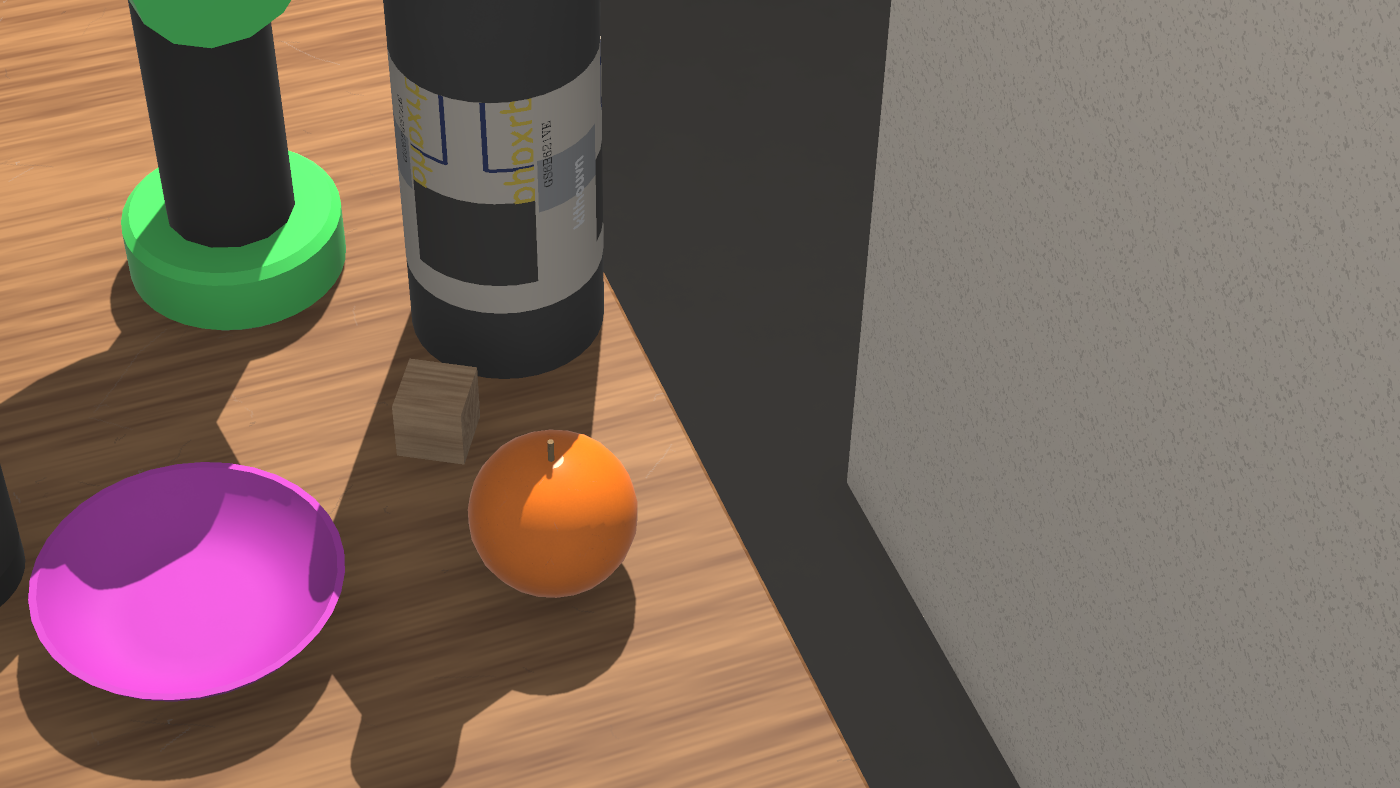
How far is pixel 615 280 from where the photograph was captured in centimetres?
209.3

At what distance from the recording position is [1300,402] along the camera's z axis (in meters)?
1.205

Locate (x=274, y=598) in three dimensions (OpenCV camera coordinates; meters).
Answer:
(-0.172, 0.083, 0.964)

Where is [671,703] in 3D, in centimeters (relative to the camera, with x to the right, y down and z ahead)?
(-1.1, 12.2, 93.6)

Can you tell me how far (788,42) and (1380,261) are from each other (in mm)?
1291

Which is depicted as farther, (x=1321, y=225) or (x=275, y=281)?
(x=1321, y=225)

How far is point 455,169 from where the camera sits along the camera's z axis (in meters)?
0.980

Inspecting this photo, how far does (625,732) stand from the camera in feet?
3.036

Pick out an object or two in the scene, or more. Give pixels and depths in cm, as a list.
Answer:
- cube (436, 411): 100.5 cm

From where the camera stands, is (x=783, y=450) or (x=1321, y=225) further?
(x=783, y=450)

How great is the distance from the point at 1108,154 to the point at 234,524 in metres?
0.584

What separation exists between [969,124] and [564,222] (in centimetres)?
56.5

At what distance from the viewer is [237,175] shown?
3.417ft

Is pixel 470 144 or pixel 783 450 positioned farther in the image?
pixel 783 450

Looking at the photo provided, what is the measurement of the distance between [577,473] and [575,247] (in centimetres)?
13.0

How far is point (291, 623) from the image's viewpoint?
95.1cm

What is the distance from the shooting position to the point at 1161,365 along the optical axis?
52.87 inches

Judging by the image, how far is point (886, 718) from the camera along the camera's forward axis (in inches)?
69.25
